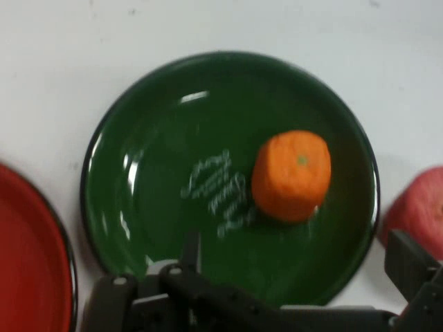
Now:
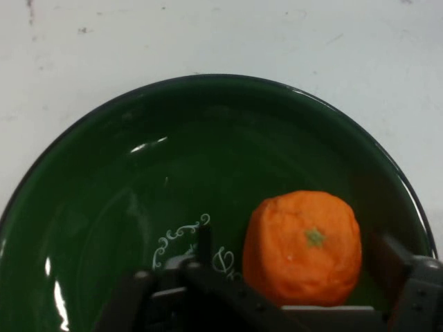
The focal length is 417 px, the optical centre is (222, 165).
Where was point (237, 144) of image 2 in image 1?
[249, 104]
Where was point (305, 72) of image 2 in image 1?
[298, 55]
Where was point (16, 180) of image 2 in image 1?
[87, 123]
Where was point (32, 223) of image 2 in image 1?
[108, 149]
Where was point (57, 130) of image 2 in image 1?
[115, 88]
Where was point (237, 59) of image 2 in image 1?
[248, 42]
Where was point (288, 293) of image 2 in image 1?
[284, 193]
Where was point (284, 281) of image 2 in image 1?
[282, 185]
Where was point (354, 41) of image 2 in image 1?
[334, 34]
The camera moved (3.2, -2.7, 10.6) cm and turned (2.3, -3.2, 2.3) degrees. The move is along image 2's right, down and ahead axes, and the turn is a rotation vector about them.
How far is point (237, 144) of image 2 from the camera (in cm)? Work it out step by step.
Same point in image 1: (249, 104)
Lens distortion: small
Corrected for the turn = (249, 104) rotated by (-2.3, 3.2, -2.3) degrees = (270, 119)
Shift in x = 270 - 237 = 33 px
Pixels from centre = 270 - 222 = 48 px
Depth = (focal length × move right - pixels from centre × move ahead) / shift = (417 × 3.2 - 48 × 10.6) / 33 = (1334.4 - 508.8) / 33 = 825.6 / 33 = 25.0 cm
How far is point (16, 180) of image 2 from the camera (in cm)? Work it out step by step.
Same point in image 1: (87, 123)
Lens distortion: small
Corrected for the turn = (87, 123) rotated by (-2.3, 3.2, -2.3) degrees = (111, 145)
Shift in x = 111 - 16 = 95 px
Pixels from centre = 111 - 222 = -111 px
Depth = (focal length × move right - pixels from centre × move ahead) / shift = (417 × 3.2 - (-111) × 10.6) / 95 = (1334.4 - (-1176.6)) / 95 = 2511 / 95 = 26.4 cm
